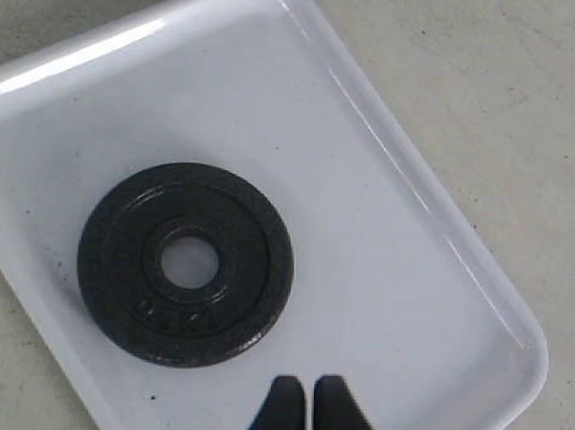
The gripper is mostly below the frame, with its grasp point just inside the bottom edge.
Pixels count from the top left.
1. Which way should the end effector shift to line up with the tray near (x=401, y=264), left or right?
right
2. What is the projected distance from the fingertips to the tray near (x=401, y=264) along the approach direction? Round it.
about 18 cm
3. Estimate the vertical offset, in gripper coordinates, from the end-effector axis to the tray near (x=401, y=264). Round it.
down by 4 cm
